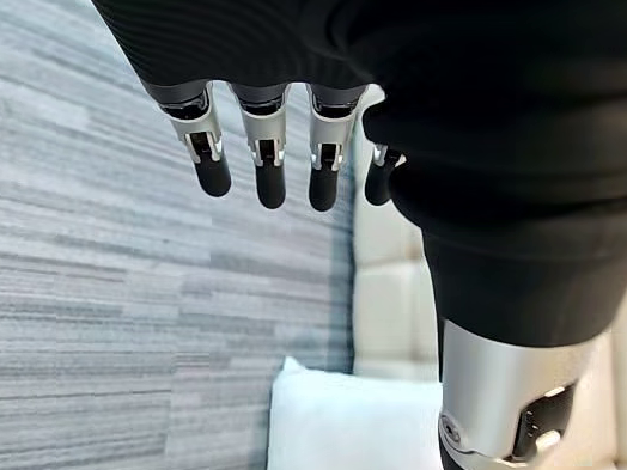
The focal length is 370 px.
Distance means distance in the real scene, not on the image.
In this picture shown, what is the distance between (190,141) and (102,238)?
506 mm

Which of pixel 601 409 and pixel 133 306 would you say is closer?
pixel 133 306

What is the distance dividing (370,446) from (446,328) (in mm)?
542

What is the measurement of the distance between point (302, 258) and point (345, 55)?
0.77m

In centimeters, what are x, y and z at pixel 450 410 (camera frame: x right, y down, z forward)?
(2.6, 3.4, 7.1)

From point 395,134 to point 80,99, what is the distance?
2.232 ft

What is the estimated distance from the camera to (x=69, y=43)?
604 millimetres

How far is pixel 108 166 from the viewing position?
1.971 feet

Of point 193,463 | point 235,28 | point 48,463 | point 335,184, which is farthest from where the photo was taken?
point 193,463

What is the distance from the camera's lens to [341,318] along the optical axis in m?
0.88

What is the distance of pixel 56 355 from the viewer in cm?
50.2

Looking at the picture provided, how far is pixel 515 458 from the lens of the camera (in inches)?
2.57

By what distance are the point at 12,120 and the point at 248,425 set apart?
617 mm

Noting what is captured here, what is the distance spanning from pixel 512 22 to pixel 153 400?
66.2 cm

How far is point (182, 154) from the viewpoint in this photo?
2.270 ft

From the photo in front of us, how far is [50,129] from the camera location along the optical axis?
21.96 inches

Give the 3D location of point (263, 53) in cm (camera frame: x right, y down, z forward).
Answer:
(-1.0, -3.7, 8.1)

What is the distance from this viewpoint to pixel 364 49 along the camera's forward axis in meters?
0.06

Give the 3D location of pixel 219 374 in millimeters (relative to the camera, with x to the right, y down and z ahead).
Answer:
(-172, 255, 653)

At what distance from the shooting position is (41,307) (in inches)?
19.76

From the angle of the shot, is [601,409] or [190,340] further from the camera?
[601,409]

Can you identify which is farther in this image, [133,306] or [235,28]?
[133,306]

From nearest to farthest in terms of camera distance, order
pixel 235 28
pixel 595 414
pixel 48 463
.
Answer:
pixel 235 28 → pixel 48 463 → pixel 595 414
